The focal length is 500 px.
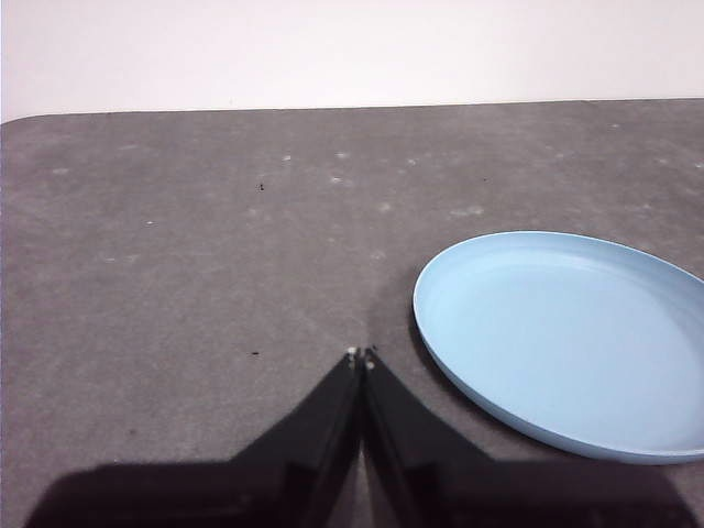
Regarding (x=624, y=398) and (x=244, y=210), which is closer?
(x=624, y=398)

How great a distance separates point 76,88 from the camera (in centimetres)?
67.4

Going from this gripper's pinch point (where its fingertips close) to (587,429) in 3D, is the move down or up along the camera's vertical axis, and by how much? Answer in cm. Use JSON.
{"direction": "down", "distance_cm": 5.6}

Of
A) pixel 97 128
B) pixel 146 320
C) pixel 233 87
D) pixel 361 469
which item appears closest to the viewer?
pixel 361 469

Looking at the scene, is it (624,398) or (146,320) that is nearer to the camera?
(624,398)

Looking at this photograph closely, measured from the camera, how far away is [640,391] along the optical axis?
0.276 m

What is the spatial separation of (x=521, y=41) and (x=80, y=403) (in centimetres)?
73.0

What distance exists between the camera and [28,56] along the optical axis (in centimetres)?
64.4

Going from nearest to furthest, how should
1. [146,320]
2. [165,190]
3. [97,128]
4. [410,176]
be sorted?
1. [146,320]
2. [165,190]
3. [410,176]
4. [97,128]

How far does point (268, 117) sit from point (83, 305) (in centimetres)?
43.7

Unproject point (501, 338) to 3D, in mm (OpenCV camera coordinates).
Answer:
(88, 46, 312)

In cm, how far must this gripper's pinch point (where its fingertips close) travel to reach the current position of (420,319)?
17.9

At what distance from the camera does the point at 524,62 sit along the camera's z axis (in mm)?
755

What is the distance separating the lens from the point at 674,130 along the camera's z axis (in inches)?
27.08

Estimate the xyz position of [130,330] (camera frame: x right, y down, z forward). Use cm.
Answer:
(-14.5, 4.1, 31.5)

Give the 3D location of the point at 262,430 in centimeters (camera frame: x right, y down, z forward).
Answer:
(-5.0, 8.4, 25.4)

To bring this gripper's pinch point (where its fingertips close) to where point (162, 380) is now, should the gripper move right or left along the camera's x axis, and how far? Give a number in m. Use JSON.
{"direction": "left", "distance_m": 0.111}

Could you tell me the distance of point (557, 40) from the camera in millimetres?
745

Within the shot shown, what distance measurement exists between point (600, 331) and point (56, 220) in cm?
43.7

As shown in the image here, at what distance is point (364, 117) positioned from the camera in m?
0.711

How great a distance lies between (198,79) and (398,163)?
0.327 m

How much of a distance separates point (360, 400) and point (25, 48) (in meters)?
0.745

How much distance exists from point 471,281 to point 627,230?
0.608 feet

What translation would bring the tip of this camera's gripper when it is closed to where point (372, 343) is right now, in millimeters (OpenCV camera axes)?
(8, 22, 179)

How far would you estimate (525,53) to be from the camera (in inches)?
29.43

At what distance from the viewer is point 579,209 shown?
18.91 inches

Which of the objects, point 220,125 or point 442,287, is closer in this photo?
point 442,287
